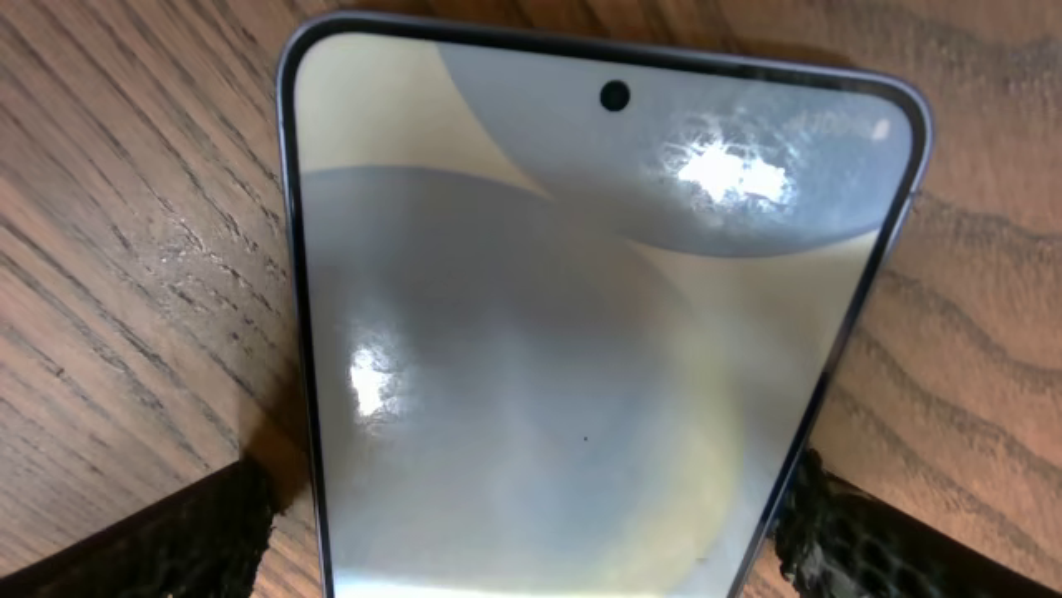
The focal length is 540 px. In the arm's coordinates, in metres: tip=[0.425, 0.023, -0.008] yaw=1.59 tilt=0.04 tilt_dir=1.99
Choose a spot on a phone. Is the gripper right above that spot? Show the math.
Phone: at (594, 215)
Spot straight below the gripper: (527, 490)
Error right in the picture ≈ 0.009 m
Error up in the picture ≈ 0.051 m
Picture right, in the arm's axes = (cos(yaw), sin(yaw)) = (cos(1.59), sin(1.59)) = (-0.019, 1.000)
Picture up, in the arm's axes = (-sin(yaw), cos(yaw)) = (-1.000, -0.019)
Move = error right × picture right + error up × picture up = 0.009 × (-0.019, 1.000) + 0.051 × (-1.000, -0.019) = (-0.051, 0.008) m
Target = tip + move = (0.425, 0.023) + (-0.051, 0.008) = (0.374, 0.031) m
Length of the move = √((-0.051)² + 0.008²) = 0.052 m
Lined up (within 0.02 m)? 0.052 ≥ 0.02, so no
